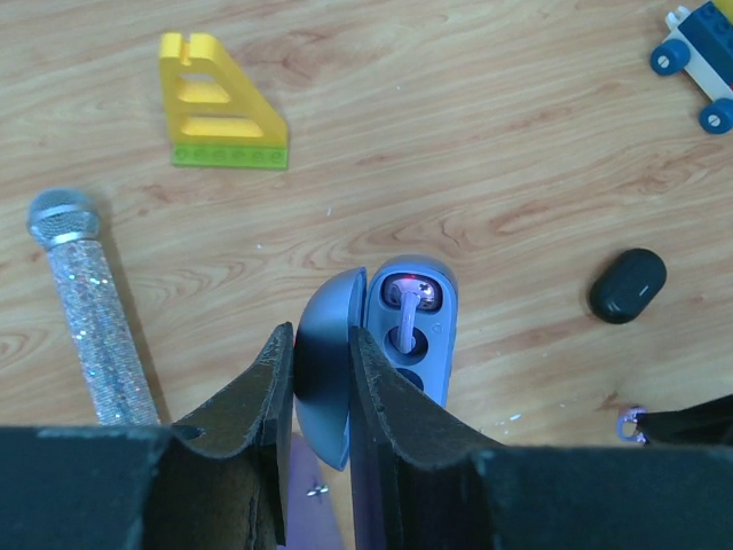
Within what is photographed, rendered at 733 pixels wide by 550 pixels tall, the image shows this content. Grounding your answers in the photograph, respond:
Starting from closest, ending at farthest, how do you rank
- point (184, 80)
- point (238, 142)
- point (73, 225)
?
point (184, 80) < point (73, 225) < point (238, 142)

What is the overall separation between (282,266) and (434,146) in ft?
0.537

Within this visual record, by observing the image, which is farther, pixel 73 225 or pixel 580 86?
pixel 580 86

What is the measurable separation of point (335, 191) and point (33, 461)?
15.39 inches

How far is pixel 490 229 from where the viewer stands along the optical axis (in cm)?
41.5

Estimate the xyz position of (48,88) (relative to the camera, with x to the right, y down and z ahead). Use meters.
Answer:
(-0.280, -0.164, 0.414)

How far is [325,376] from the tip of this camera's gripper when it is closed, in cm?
1.8

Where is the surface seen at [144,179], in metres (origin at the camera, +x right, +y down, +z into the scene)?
(-0.188, -0.081, 0.406)

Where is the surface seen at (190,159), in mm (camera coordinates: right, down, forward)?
(-146, -96, 402)

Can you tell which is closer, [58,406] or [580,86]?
[58,406]

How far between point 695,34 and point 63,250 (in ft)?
1.707

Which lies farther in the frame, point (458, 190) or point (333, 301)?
point (458, 190)

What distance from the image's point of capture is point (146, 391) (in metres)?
0.356

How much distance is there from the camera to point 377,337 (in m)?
0.146

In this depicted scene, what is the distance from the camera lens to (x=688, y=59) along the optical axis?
0.429 meters

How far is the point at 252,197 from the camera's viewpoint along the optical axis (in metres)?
0.409

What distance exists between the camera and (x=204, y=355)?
1.264 feet

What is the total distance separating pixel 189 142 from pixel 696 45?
41.9cm

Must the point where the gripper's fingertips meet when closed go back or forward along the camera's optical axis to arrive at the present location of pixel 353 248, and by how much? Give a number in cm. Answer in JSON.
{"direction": "forward", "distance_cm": 25.8}

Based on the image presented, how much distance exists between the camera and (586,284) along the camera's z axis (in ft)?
1.352

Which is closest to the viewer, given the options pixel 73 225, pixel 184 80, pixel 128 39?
pixel 184 80

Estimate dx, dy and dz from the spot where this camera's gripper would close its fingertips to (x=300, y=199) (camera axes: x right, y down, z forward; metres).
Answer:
(-0.042, -0.081, 0.262)

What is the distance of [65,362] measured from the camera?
0.377 m

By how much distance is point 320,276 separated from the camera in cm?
40.1

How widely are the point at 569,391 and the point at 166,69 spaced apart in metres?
0.369

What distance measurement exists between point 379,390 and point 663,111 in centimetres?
45.7

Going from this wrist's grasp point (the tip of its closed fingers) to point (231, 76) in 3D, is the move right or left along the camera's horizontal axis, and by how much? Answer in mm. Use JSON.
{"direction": "left", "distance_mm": 73}
